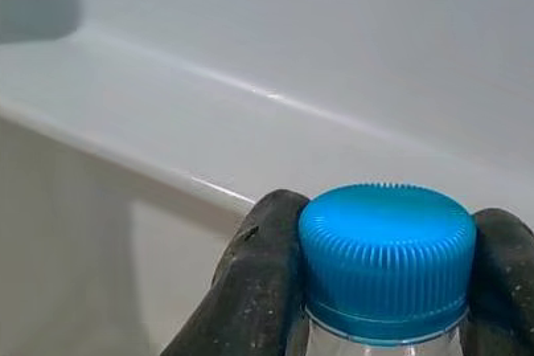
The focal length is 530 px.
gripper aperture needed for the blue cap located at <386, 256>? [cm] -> It's about 2.6 cm across.
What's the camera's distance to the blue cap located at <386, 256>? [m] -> Roughly 0.076 m.
